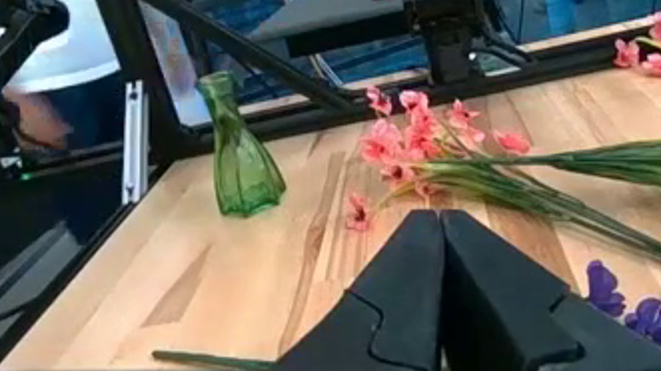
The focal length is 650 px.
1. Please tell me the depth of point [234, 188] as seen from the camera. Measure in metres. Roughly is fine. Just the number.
0.60
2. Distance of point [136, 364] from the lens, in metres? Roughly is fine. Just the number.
0.44
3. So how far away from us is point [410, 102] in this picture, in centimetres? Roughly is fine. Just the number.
59
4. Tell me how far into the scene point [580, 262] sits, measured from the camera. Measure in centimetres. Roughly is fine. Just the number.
40
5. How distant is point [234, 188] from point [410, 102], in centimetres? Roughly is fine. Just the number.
18
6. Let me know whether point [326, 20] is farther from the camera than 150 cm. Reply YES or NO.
NO
